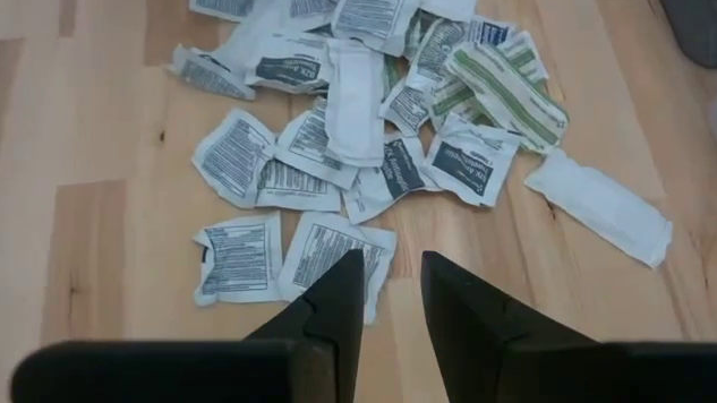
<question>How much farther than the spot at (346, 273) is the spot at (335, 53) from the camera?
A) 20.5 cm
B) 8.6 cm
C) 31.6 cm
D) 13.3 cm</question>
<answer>D) 13.3 cm</answer>
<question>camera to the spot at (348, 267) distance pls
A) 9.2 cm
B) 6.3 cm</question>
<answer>A) 9.2 cm</answer>
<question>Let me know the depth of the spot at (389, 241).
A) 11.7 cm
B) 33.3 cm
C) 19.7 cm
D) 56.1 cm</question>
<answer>C) 19.7 cm</answer>
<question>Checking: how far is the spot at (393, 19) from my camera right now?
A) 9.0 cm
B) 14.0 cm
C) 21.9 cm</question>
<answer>C) 21.9 cm</answer>
